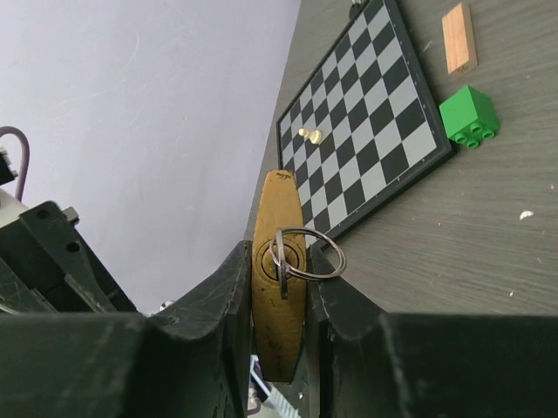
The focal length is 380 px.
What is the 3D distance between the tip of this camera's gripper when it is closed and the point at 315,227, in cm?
37.6

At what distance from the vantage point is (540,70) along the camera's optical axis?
30.2 centimetres

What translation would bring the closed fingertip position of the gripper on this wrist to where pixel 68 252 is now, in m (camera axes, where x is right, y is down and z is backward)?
(-0.129, 0.010, -0.082)

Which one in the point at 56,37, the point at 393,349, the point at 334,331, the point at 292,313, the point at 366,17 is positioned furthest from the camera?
the point at 56,37

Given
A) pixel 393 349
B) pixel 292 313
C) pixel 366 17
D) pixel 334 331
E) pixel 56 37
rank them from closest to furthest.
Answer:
pixel 393 349, pixel 334 331, pixel 292 313, pixel 366 17, pixel 56 37

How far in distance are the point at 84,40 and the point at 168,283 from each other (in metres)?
0.515

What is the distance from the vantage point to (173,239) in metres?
0.828

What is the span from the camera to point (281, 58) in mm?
897

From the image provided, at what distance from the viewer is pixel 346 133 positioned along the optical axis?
0.503 meters

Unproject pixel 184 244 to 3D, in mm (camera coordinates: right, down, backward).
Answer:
(-209, 78, -840)

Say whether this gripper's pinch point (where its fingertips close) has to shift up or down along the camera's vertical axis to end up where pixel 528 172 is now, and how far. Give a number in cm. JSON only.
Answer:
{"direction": "up", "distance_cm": 4.6}

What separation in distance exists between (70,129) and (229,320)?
30.51 inches

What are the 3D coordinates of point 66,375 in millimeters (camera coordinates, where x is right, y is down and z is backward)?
(-18, 14, -32)

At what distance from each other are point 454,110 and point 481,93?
0.093 ft

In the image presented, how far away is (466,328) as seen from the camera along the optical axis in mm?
34

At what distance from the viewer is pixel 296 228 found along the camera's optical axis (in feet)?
0.394

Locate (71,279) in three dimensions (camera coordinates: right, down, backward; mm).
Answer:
(-120, 41, -220)

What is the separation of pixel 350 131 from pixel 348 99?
2.16 inches

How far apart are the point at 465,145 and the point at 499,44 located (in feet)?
0.318

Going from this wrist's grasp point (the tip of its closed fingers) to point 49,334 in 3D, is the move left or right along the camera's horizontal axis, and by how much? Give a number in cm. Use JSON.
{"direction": "left", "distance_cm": 2.1}

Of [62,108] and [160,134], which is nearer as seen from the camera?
[62,108]

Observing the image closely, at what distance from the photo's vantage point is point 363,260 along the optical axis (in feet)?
1.478

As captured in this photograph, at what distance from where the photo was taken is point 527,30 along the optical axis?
32.0cm

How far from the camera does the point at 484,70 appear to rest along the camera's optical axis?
0.351 metres

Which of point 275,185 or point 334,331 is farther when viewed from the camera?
point 275,185

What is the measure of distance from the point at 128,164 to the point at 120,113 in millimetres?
102

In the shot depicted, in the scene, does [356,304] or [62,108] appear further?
[62,108]
